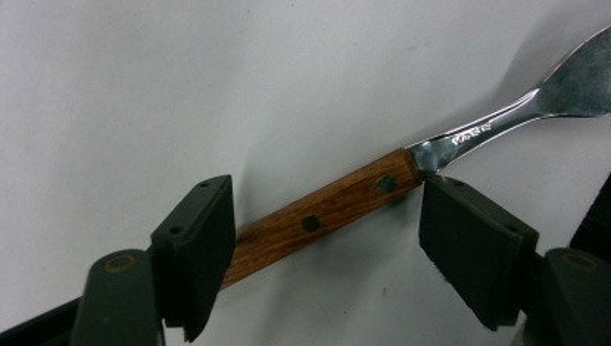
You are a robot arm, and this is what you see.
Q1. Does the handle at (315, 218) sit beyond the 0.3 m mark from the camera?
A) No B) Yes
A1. A

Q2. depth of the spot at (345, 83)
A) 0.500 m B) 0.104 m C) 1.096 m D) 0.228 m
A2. B

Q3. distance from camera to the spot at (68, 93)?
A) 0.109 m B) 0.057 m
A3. A

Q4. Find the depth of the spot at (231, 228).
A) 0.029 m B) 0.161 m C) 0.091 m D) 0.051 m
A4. C

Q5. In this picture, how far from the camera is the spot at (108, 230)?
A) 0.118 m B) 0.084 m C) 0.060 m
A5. A

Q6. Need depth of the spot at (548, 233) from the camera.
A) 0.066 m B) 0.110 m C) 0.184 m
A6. B

